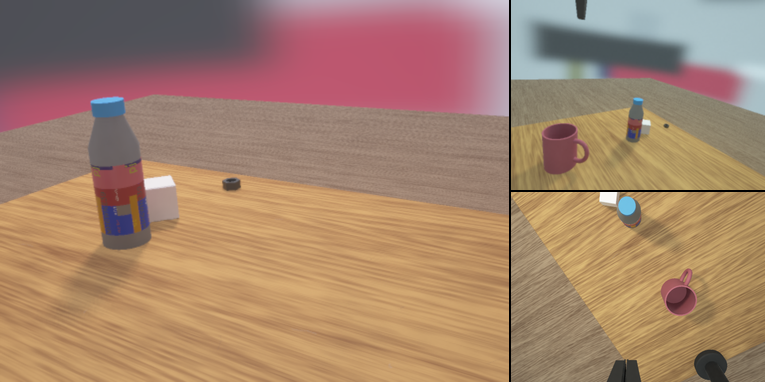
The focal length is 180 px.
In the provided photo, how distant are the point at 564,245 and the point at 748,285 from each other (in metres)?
0.50

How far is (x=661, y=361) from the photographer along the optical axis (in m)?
0.53

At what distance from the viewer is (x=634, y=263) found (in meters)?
0.47

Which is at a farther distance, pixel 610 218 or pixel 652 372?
pixel 652 372

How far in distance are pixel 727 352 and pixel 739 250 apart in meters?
0.29

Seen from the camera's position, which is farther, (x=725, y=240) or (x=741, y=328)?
(x=741, y=328)

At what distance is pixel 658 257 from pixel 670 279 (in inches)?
2.57

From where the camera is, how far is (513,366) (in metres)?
1.53

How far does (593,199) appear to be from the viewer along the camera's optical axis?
43.7cm

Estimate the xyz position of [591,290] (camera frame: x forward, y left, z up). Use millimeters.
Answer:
(489, 127, -9)

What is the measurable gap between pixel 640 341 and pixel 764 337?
35.7cm

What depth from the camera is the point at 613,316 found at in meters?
0.50

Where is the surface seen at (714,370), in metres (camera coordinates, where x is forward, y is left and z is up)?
(0.469, -0.202, -0.220)

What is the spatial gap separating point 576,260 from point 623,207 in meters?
0.22

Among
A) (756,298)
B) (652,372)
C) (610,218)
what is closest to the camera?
(610,218)

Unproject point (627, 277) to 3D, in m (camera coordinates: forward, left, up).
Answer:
(0.478, 0.029, 0.026)

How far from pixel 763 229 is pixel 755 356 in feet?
4.59

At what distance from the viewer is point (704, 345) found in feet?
1.70

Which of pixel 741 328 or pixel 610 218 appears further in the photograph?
pixel 741 328

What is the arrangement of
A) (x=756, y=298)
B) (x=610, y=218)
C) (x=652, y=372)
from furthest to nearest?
1. (x=652, y=372)
2. (x=756, y=298)
3. (x=610, y=218)

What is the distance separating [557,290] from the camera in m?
1.37

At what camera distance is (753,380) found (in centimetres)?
150.9

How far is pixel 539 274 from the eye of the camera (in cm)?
134.8
